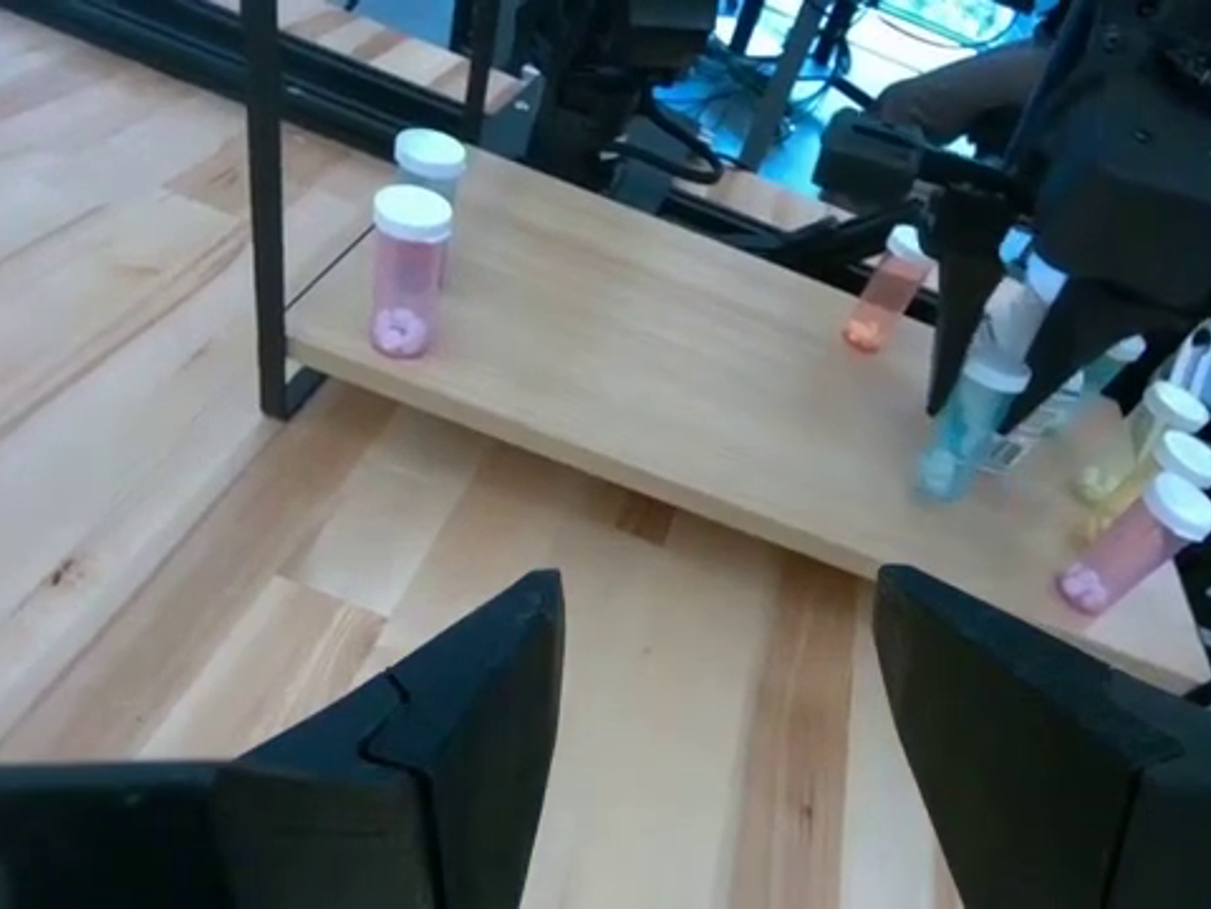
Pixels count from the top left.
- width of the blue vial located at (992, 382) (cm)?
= 2.4
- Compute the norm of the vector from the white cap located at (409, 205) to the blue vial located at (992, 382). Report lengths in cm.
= 22.2
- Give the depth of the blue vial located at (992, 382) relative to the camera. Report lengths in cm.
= 30.8
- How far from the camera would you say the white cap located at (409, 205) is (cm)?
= 28.2
